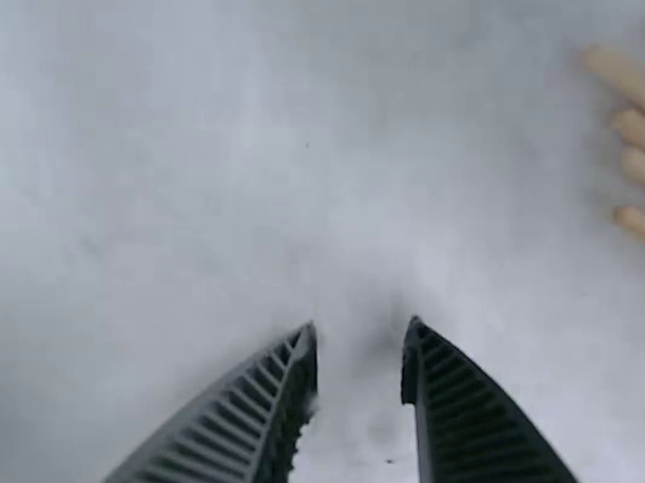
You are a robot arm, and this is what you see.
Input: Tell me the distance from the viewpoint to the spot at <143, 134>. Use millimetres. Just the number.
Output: 148
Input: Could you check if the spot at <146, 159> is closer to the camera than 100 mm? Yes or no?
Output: No.
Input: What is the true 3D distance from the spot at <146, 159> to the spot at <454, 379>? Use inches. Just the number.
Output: 3.8
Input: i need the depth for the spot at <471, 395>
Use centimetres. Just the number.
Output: 11.1
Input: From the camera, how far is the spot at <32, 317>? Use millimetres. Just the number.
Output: 160
